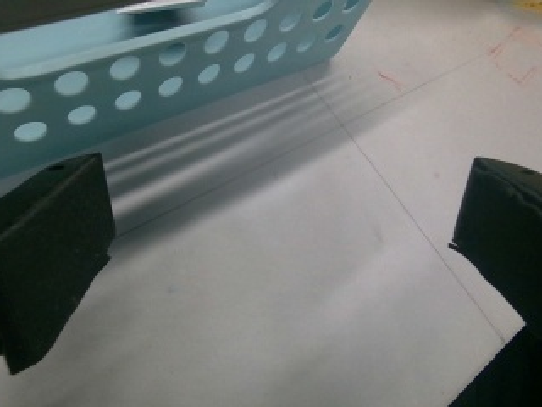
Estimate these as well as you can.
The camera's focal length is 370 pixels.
In the depth comparison of pixel (415, 70) and pixel (265, 29), the closer one is pixel (265, 29).
The camera sees the basket wall at (154, 68) at a depth of 0.112 m.
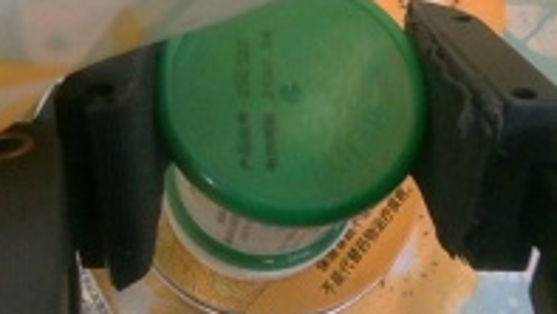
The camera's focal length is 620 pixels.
The camera sees the green lid at (289, 91) at a depth of 0.081 m.
